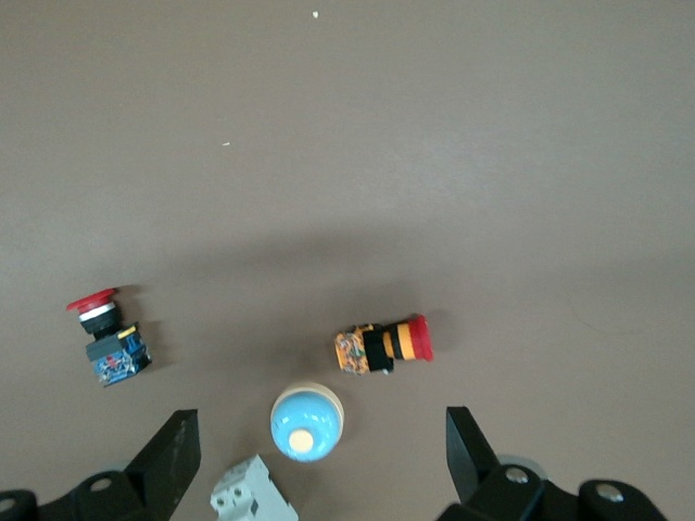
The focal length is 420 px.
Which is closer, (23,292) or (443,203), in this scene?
(443,203)

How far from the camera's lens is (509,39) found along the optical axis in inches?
13.09

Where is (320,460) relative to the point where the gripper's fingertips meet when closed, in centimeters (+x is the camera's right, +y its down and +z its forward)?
(-1.6, 12.3, 22.2)

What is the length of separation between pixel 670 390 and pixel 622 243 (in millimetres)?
135

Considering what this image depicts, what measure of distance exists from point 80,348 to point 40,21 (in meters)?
0.286

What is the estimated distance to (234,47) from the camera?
13.63 inches

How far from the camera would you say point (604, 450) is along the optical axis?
1.201ft

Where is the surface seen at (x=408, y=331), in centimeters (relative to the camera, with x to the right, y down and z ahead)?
(4.7, 5.6, 33.8)

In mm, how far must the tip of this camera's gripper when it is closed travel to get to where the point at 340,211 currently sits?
219

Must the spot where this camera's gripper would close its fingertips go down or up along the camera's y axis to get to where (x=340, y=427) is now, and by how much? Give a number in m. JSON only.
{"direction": "down", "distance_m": 0.083}

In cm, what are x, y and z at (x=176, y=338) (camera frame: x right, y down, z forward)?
(-15.7, 6.9, 37.9)

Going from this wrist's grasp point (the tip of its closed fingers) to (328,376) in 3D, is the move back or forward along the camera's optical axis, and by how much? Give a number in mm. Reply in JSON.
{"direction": "forward", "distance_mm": 211}

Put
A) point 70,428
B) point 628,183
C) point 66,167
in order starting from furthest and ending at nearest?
point 70,428 > point 66,167 > point 628,183

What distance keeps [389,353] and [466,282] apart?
0.292ft

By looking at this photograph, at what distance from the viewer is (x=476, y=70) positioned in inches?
13.26

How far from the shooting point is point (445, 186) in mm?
349

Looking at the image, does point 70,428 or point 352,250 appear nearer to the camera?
point 352,250

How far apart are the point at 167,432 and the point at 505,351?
0.302 meters

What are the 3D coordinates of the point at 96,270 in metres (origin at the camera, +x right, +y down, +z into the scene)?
(-0.228, 0.008, 0.376)

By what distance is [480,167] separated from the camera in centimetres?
34.5

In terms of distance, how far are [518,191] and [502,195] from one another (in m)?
0.014

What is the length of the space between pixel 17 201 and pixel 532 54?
45.9cm

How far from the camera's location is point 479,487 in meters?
0.101

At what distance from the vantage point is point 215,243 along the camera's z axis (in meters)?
0.367

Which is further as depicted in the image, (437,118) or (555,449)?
(555,449)

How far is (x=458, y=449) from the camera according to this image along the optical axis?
0.131 meters

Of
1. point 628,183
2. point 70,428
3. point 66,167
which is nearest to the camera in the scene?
point 628,183
